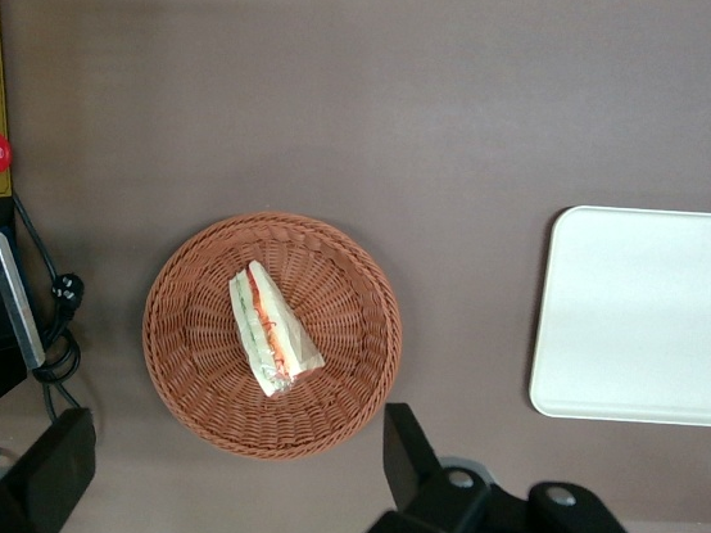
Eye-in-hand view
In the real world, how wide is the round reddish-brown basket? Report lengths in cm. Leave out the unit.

29.2

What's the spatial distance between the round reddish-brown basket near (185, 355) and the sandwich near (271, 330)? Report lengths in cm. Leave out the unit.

14.9

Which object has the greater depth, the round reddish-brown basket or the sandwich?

round reddish-brown basket

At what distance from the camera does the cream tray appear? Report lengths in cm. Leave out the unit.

60.5

